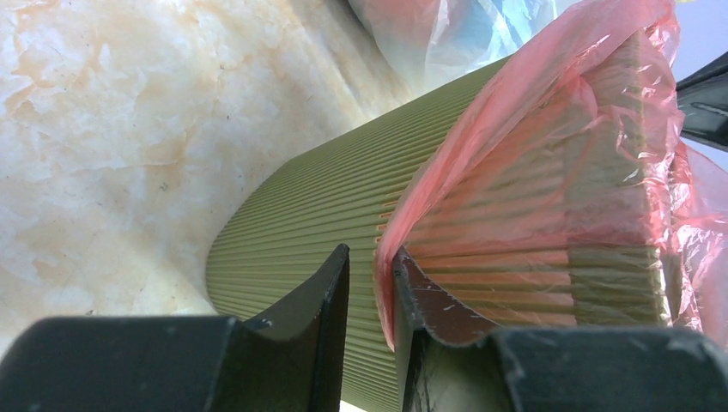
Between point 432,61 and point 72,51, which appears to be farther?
point 432,61

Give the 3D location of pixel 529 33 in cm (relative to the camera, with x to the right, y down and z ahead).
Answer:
(18.5, -20.1, 42.7)

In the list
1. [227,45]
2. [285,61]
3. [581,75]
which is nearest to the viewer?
[581,75]

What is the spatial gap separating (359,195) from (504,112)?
0.082 meters

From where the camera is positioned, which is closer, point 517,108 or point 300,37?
point 517,108

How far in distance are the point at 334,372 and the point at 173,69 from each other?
0.298 metres

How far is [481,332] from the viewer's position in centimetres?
7.0

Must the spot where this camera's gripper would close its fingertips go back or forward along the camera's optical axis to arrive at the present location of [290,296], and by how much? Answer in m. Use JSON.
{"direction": "back", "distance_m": 0.055}

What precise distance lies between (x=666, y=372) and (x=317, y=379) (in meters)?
0.065

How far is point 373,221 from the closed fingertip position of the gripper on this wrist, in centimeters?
2.4

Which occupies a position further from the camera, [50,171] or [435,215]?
[50,171]

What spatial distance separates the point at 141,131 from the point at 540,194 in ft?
0.944

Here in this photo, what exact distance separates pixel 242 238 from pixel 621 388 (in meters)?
0.272

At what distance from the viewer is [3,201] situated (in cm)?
22.2

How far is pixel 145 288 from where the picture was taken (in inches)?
10.74

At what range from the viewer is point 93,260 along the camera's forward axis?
0.251 metres

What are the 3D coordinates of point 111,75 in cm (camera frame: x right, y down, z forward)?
(-19.3, -9.7, 27.3)

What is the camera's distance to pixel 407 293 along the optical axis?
99 millimetres

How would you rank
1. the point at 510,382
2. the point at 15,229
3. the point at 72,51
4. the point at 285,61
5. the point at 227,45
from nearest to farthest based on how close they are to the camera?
the point at 510,382 < the point at 15,229 < the point at 72,51 < the point at 227,45 < the point at 285,61

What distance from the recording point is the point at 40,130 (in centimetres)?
23.9

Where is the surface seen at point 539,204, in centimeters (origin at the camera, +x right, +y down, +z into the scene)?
(5.8, 0.0, 12.8)

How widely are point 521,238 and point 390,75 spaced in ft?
1.493

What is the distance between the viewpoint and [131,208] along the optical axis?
0.272m

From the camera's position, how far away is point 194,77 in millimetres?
320

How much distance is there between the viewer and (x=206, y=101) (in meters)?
0.326

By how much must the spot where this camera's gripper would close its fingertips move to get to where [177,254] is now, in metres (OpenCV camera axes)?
(-0.153, 0.019, 0.143)

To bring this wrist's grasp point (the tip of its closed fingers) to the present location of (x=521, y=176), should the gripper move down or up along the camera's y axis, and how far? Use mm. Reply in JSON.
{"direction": "up", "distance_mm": 30}
